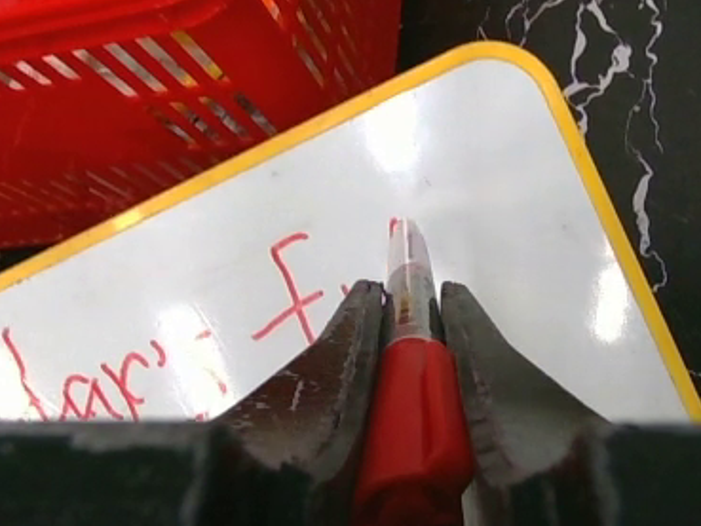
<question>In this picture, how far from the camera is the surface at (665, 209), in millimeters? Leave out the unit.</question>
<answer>382</answer>
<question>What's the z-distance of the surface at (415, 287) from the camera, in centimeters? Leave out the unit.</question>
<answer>14.4</answer>
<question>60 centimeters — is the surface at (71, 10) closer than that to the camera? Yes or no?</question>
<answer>Yes</answer>
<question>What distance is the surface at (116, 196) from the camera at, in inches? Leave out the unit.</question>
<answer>17.7</answer>
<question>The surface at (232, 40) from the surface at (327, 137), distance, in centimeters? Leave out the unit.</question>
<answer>5.6</answer>
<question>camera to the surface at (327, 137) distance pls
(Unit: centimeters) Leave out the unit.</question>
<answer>25.6</answer>
